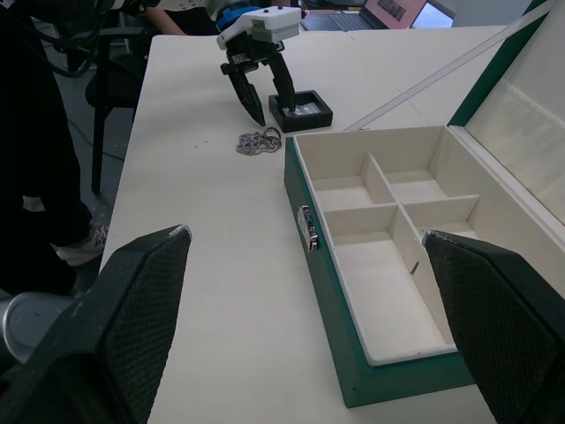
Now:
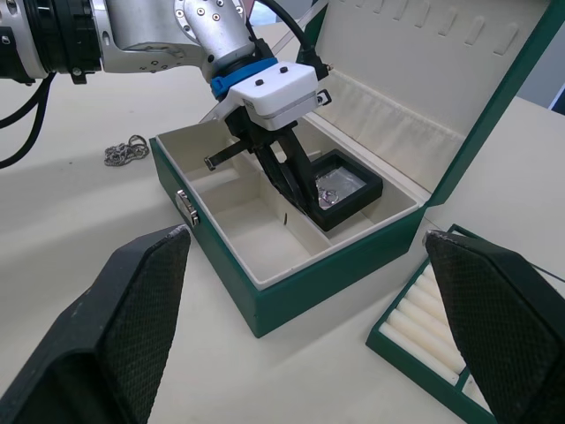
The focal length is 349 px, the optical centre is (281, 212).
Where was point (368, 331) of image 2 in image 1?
out of view
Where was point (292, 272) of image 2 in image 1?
[418, 357]
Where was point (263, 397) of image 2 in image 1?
out of view
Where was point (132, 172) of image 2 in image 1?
[260, 165]
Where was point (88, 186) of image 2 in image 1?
[216, 170]
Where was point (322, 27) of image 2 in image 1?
[529, 42]
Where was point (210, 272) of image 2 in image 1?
[313, 304]
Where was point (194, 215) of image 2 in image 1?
[314, 240]
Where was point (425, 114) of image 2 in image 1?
out of view
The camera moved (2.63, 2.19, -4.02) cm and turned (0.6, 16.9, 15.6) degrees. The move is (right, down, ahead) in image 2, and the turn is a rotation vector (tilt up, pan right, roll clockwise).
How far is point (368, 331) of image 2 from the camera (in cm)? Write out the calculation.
In image 1: out of view, so can't triangulate
Depth by eye: about 27.0 cm
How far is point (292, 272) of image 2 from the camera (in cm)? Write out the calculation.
In image 1: (418, 357)
Lens distortion: small
With the camera's turn undone = (418, 357) rotated by (-0.6, -16.9, -15.6) degrees = (341, 324)
Shift in y = 324 - 272 = 52 px
Pixels from centre = 324 - 212 = 112 px
Depth = (focal length * move down - pixels from centre * move ahead) / shift = (349 * 2.19 - 112 * (-4.02)) / 52 = (764.31 - (-450.24)) / 52 = 1214.55 / 52 = 23.4 cm
